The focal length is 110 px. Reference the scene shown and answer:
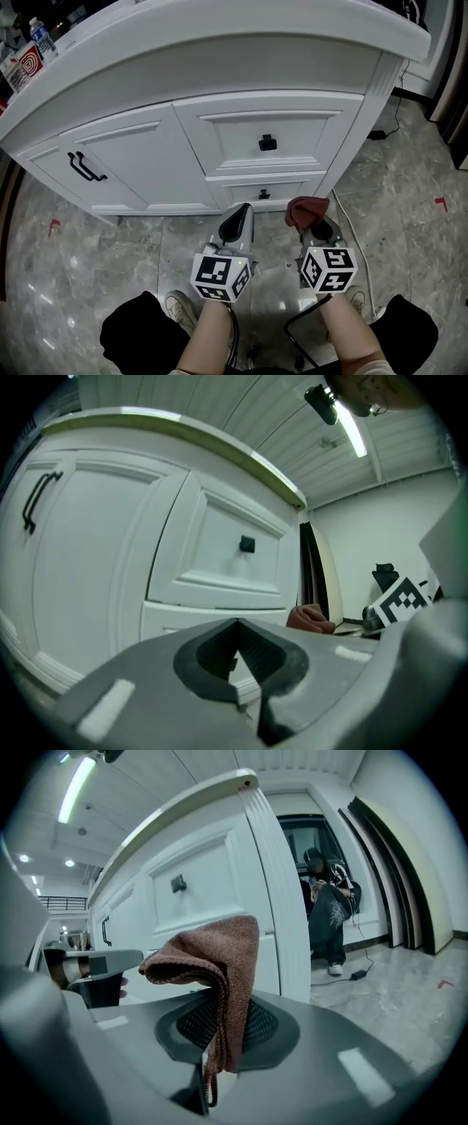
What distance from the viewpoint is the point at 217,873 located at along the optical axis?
178 mm

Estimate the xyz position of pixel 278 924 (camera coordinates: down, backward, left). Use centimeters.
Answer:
(-1.4, -15.7, -6.7)

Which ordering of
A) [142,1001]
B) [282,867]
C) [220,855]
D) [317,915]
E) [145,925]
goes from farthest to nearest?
[317,915] > [142,1001] > [145,925] > [220,855] > [282,867]

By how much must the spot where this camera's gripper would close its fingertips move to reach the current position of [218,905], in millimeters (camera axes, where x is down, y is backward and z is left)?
(-101, -77, 19)

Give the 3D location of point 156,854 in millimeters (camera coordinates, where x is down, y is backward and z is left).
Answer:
(-202, -209, 196)

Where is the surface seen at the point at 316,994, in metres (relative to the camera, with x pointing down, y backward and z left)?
(0.356, -0.512, -0.492)

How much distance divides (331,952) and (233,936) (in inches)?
36.44

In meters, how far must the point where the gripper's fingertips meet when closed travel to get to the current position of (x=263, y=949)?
0.084

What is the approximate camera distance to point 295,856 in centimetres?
122.1

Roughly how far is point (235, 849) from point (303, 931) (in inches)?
6.87

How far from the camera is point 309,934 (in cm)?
69.2

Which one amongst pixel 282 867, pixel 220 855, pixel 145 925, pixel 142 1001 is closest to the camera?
pixel 282 867

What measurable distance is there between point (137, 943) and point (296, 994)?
0.396m

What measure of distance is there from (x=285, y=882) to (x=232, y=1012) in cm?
17.6

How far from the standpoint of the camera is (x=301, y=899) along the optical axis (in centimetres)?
14.5

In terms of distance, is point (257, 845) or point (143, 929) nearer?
point (257, 845)

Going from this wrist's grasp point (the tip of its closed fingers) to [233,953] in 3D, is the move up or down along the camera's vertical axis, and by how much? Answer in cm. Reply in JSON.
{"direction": "up", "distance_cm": 3.8}

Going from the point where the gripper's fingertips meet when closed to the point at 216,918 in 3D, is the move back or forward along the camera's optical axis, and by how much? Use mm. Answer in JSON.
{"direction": "forward", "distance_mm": 75}

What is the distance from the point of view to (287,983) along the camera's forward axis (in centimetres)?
16.2

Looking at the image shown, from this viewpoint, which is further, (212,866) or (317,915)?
(317,915)

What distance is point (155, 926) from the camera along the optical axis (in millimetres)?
224

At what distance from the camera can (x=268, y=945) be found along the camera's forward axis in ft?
0.533

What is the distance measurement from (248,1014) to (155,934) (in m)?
0.251

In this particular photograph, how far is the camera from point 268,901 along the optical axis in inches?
6.24

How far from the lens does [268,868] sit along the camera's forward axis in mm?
153

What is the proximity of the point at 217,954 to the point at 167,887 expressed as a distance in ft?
0.714
